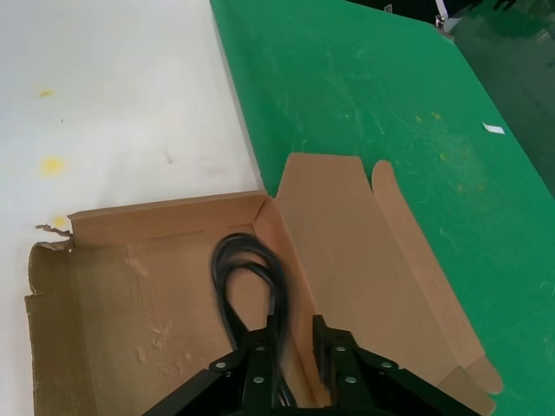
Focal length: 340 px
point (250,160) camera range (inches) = 16
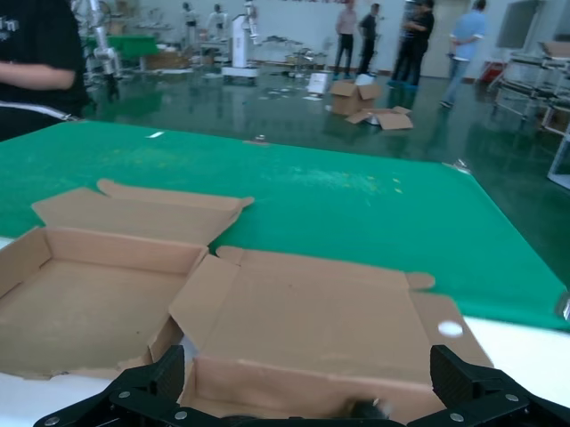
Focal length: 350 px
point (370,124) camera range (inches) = 152
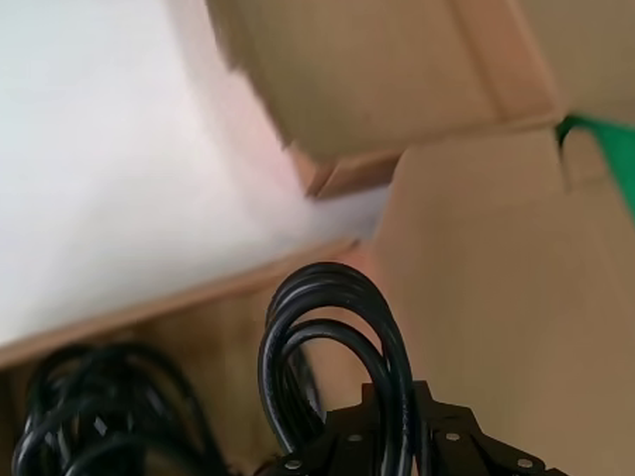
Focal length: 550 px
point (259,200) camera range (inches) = 14
